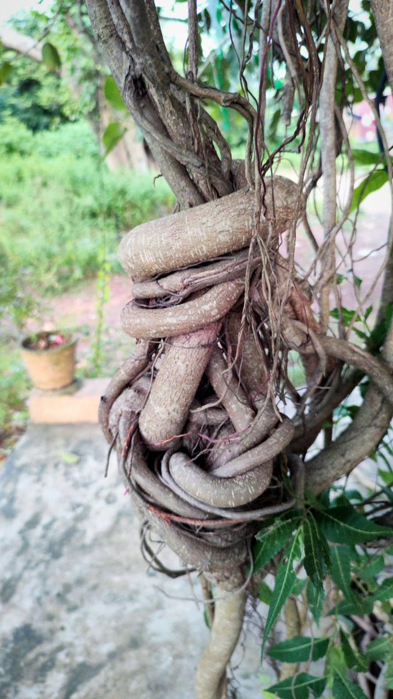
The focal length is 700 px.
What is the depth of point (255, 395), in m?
0.943
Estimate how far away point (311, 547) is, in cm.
92.1
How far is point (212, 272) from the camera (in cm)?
86.6
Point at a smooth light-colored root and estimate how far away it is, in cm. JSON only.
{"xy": [204, 231], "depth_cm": 85.1}
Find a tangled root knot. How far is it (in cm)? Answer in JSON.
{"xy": [205, 375], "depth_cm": 96.6}
